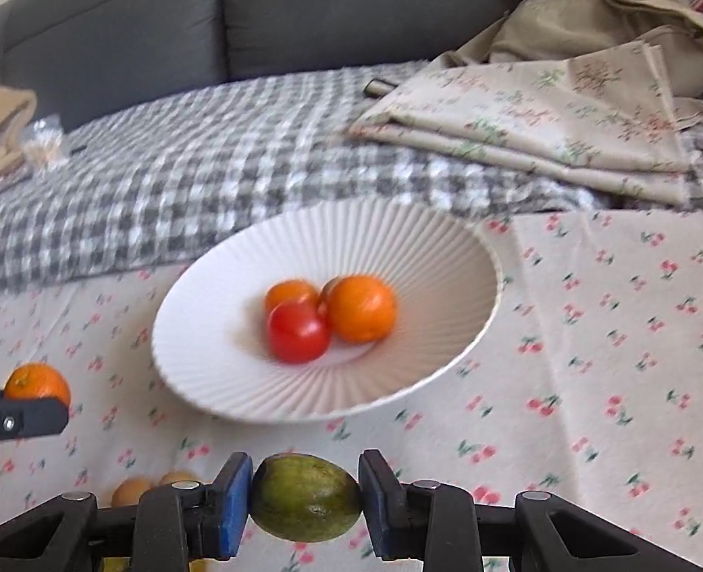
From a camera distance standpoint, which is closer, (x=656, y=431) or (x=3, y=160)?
(x=656, y=431)

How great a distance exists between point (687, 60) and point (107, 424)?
2.123 ft

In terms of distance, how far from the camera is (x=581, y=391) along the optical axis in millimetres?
258

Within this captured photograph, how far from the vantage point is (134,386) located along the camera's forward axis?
323 millimetres

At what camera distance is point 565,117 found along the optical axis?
0.461 metres

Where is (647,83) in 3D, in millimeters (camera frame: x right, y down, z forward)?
(303, -213, 420)

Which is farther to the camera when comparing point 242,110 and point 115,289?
point 242,110

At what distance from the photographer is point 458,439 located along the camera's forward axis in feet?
0.816

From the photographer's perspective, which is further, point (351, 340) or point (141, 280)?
point (141, 280)

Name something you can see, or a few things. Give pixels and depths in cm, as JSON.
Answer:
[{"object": "plate", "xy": [225, 373], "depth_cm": 28.4}, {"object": "oval dark green fruit", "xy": [306, 506], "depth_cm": 11.5}, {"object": "mandarin", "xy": [37, 383], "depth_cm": 20.6}]

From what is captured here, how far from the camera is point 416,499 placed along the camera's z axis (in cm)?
9.5

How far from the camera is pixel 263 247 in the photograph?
0.381 metres

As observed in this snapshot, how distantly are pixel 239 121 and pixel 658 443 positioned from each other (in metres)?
0.555

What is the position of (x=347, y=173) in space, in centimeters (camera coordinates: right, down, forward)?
(-0.3, -9.9, 43.5)

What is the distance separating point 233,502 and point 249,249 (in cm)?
29.5

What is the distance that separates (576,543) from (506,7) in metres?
0.845

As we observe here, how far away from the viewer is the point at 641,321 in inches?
11.25

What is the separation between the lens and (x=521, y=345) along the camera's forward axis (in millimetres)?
296
